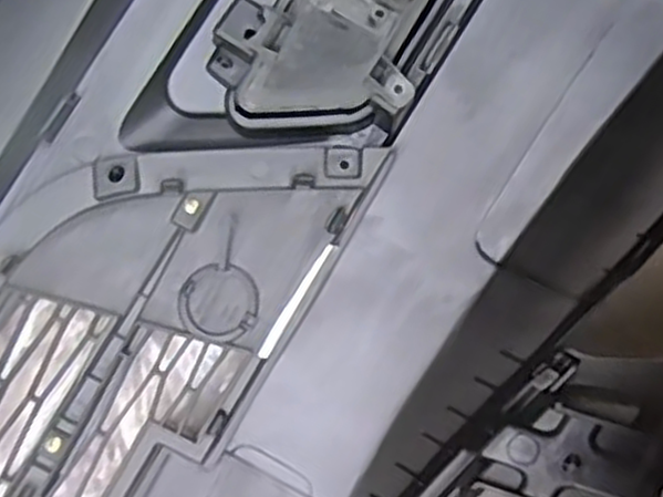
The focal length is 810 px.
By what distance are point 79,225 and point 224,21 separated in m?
0.154

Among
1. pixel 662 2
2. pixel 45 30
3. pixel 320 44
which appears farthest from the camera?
pixel 45 30

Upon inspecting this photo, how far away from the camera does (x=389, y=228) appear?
535 millimetres

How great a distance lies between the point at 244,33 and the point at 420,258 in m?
0.184

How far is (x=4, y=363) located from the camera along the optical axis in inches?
21.61

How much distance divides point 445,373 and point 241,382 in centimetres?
13.0

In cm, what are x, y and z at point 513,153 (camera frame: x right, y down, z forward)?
(11.9, -6.2, 51.4)

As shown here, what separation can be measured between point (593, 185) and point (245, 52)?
23.6 centimetres

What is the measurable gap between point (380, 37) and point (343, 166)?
0.119 meters

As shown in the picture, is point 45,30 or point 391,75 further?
point 45,30

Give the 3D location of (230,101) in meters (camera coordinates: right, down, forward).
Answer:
(-0.061, -0.091, 0.498)

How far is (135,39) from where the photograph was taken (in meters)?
0.508

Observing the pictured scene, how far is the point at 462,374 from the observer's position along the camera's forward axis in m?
0.530

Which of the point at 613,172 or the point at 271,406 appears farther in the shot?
the point at 271,406

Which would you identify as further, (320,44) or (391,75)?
(391,75)

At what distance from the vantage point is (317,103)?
0.487 metres

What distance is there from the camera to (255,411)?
0.557 metres

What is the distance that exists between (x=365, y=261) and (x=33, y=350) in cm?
22.1

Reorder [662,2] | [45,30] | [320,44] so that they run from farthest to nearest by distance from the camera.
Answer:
[45,30]
[662,2]
[320,44]

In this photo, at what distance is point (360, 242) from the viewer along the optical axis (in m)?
0.538

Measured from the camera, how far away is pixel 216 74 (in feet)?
1.621

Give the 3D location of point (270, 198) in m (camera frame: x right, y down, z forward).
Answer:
(-0.037, -0.032, 0.509)

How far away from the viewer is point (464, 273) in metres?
0.535
